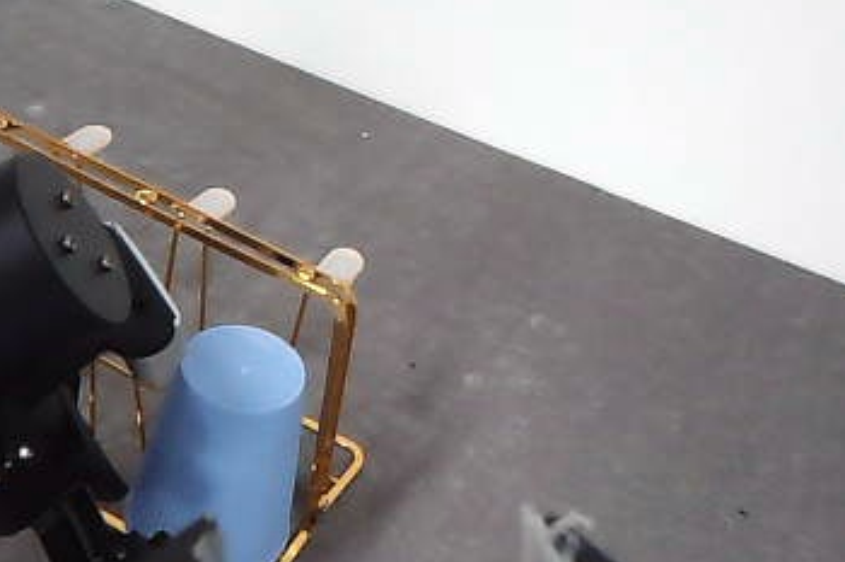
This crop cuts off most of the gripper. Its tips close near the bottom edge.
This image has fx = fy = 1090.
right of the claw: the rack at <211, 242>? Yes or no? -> no
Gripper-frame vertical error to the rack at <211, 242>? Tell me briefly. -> You'd move 68 mm down.
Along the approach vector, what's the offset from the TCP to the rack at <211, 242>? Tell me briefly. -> 363 mm forward.
